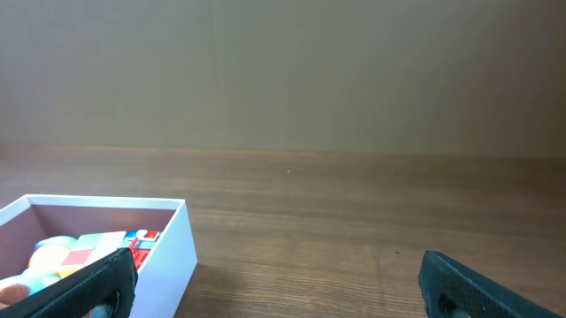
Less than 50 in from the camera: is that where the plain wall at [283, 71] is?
Yes.

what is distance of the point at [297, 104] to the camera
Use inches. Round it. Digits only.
23

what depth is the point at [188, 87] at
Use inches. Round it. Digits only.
24

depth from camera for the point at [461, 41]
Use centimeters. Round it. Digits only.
51

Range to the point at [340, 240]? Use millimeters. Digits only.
377

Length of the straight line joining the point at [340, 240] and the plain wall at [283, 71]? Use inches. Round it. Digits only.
14

